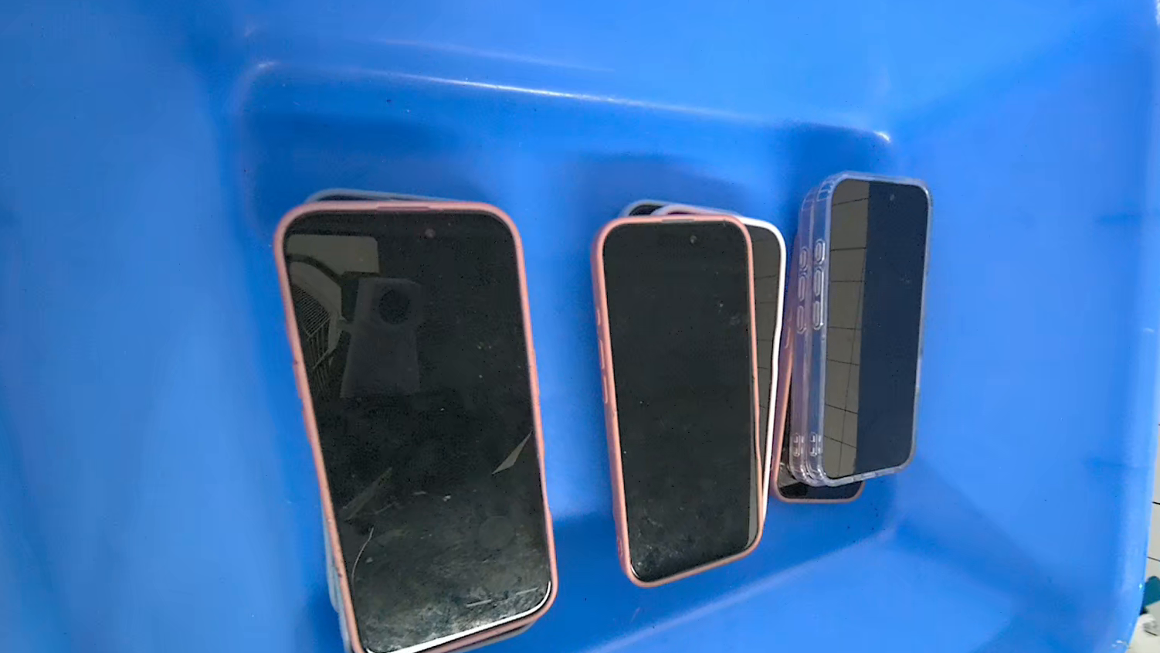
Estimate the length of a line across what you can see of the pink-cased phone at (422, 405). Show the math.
Real size ≈ 14.6 cm
Edge pixels: (390, 200), (462, 650)
Apparent size = sqrt((462 - 390)^2 + (650 - 200)^2) = 456 px
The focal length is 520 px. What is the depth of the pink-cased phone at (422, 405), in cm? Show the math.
Distance = focal length * real size / apparent size = 520 * 14.6 / 456 = 16.6 cm
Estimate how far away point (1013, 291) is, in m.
0.268
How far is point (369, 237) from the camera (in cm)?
15.8
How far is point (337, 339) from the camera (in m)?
0.158
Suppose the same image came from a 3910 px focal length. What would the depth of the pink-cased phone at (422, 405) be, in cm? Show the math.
Distance = focal length * real size / apparent size = 3910 * 14.6 / 456 = 125.2 cm
